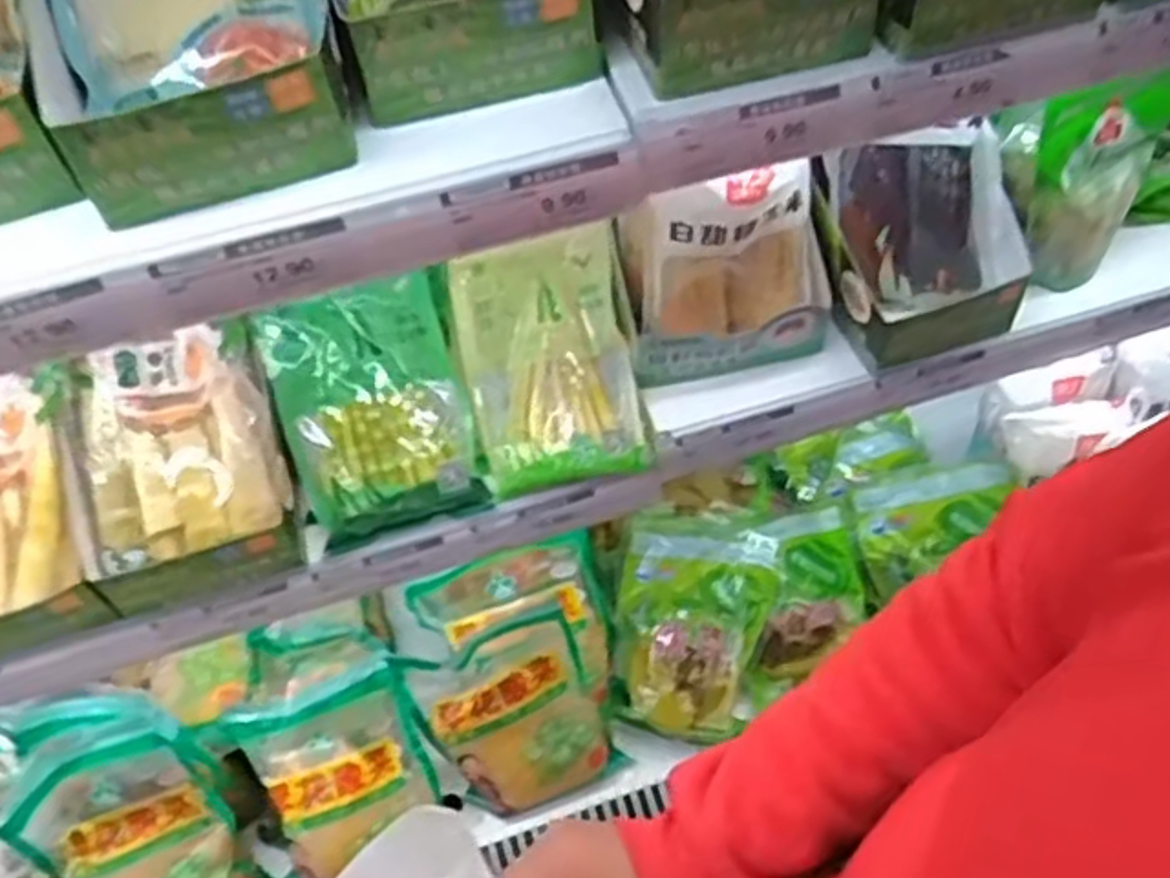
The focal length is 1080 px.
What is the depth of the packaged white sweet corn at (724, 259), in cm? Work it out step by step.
Edge pixels: (626, 290), (820, 257)
Real size ≈ 14.6 cm
Apparent size = sqrt((820 - 626)^2 + (290 - 257)^2) = 197 px
Distance from the camera = focal length * real size / apparent size = 1080 * 14.6 / 197 = 80.0 cm
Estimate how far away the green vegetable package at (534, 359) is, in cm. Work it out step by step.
Edge pixels: (525, 240), (578, 481)
Real size ≈ 19.7 cm
Apparent size = sqrt((578 - 525)^2 + (481 - 240)^2) = 247 px
Distance from the camera = focal length * real size / apparent size = 1080 * 19.7 / 247 = 86.1 cm
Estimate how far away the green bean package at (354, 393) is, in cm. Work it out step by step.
Edge pixels: (334, 289), (406, 525)
Real size ≈ 19.0 cm
Apparent size = sqrt((406 - 334)^2 + (525 - 289)^2) = 247 px
Distance from the camera = focal length * real size / apparent size = 1080 * 19.0 / 247 = 83.1 cm
